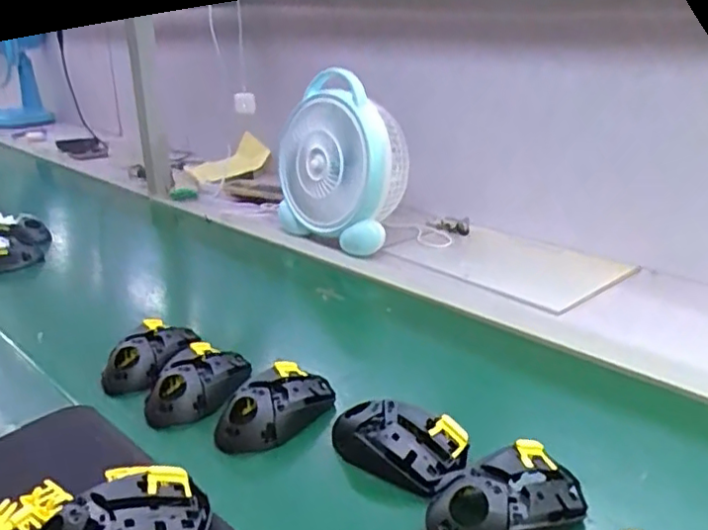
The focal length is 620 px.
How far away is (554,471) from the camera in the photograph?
1.481ft

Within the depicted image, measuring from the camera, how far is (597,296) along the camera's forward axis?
795 millimetres

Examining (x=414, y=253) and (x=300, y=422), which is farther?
(x=414, y=253)

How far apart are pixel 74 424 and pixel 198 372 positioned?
0.112m

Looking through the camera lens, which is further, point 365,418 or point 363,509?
point 365,418

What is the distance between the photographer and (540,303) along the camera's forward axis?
30.57 inches

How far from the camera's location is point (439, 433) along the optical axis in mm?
498

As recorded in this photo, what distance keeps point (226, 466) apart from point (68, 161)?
1222 mm

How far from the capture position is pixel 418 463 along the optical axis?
47.0 cm

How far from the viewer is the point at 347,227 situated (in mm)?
950

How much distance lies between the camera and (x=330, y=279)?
98.2 cm

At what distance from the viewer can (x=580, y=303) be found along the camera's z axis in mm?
780

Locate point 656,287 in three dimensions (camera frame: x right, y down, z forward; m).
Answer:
(0.402, 0.030, 0.826)

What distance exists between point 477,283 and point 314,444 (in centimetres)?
39.4

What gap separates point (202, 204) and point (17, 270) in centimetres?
43.7

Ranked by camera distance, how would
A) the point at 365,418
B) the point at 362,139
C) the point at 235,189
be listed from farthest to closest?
the point at 235,189
the point at 362,139
the point at 365,418

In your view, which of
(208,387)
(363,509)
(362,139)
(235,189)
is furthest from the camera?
(235,189)

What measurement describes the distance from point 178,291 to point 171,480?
2.637 ft

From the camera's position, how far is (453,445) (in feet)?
1.611

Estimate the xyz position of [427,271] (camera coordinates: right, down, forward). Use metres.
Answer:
(0.108, 0.009, 0.906)

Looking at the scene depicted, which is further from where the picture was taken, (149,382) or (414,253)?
(414,253)

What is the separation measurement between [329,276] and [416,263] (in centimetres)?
14.2

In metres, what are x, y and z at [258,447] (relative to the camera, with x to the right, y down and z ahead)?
(-0.080, 0.152, 0.518)
